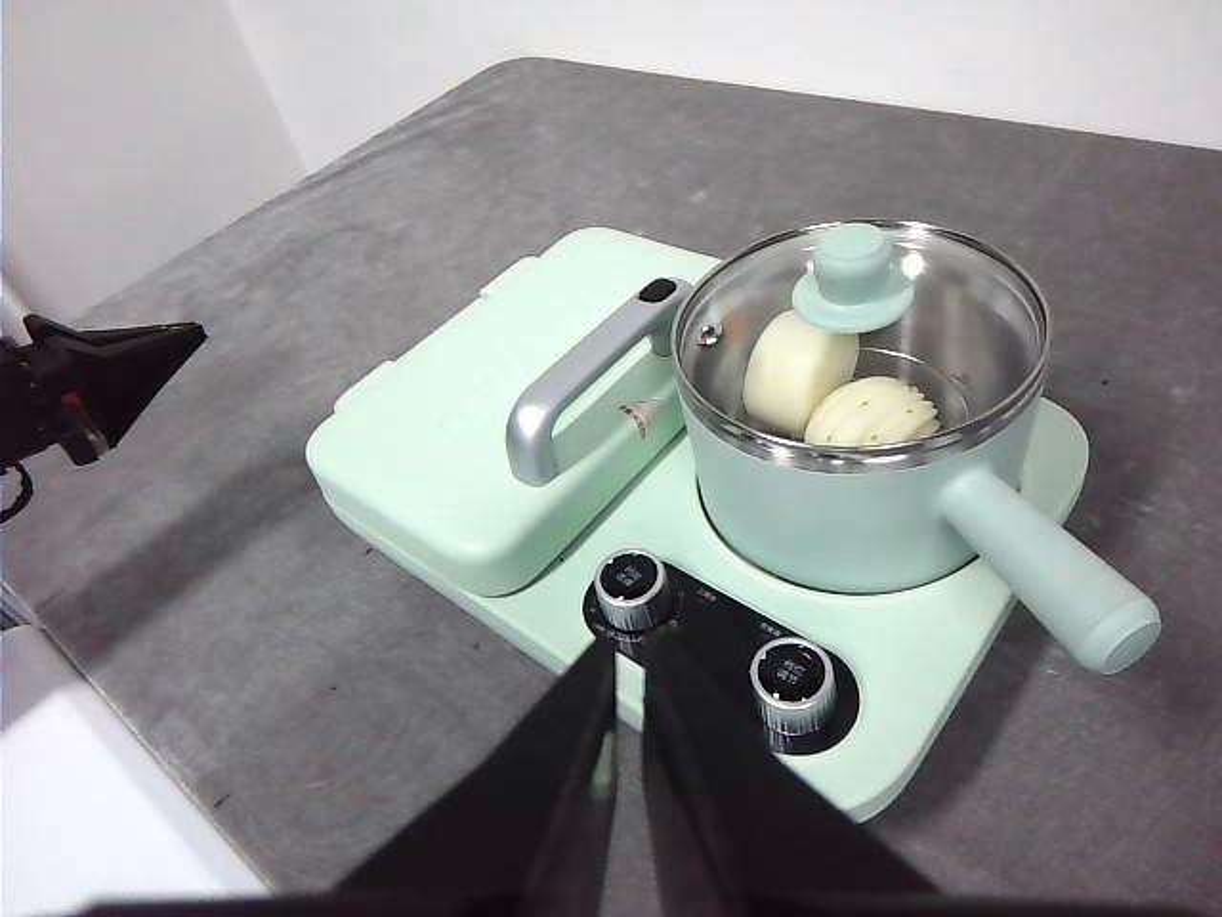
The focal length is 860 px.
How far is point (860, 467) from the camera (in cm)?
32.8
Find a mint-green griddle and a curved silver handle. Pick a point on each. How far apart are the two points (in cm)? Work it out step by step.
Mint-green griddle: pixel (409, 463), depth ≈ 44.7 cm
Curved silver handle: pixel (646, 314), depth ≈ 43.7 cm
Gap in the image plane ≈ 14.4 cm
Depth gap = 44.7 - 43.7 = 1.0 cm
Total distance = sqrt(gap in the image plane^2 + depth gap^2) = sqrt(14.4^2 + 1.0^2) = 14.4 cm
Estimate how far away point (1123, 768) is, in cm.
36.5
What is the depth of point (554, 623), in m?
0.401
